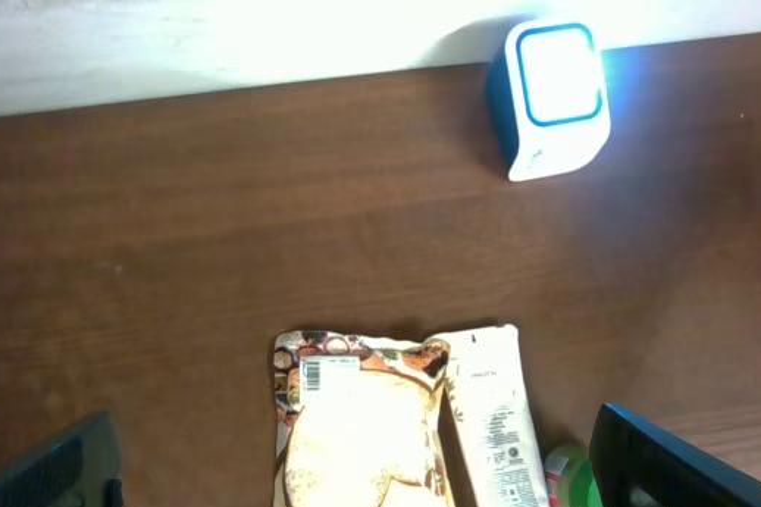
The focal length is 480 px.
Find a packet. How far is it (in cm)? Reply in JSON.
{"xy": [362, 478], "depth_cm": 37.2}
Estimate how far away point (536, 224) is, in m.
0.47
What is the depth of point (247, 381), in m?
0.41
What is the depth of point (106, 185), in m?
0.45
